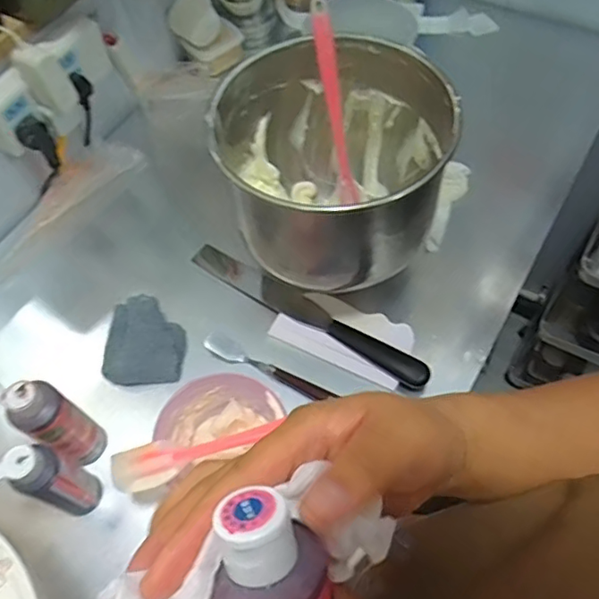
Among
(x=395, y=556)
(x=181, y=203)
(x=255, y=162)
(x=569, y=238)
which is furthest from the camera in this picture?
(x=569, y=238)

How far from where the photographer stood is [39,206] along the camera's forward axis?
0.749 meters

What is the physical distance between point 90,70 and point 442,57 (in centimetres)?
61.7

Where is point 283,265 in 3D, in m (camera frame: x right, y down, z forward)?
(-0.016, -0.035, 0.590)

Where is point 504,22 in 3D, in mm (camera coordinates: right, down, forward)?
(335, -452, 931)

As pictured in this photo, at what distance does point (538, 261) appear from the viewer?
4.486 ft

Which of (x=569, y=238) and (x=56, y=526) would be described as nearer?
(x=56, y=526)

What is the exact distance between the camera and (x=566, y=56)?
93.4cm

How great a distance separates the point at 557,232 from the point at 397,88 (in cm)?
83.0

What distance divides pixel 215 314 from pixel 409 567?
2.458ft

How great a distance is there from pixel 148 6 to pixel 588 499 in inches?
32.45

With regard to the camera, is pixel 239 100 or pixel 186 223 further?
pixel 186 223

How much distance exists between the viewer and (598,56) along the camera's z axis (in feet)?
2.983

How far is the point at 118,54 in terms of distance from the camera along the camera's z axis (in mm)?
786

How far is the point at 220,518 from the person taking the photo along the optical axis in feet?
0.649

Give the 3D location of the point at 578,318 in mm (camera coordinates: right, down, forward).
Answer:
(572, 39, 1167)

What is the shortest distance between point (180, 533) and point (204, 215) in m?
0.841

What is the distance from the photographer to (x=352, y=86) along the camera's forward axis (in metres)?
0.635

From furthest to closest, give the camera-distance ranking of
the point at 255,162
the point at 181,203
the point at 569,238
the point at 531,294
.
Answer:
the point at 531,294 > the point at 569,238 > the point at 181,203 > the point at 255,162

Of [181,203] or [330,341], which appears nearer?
[330,341]

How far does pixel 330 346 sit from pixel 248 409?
4.61 inches

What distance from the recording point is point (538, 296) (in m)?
1.439

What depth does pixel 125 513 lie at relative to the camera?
619 millimetres
